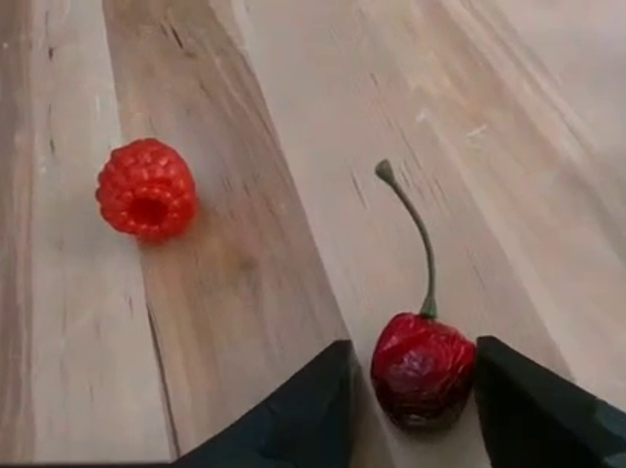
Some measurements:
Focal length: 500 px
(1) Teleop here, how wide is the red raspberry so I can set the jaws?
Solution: ~2.2 cm
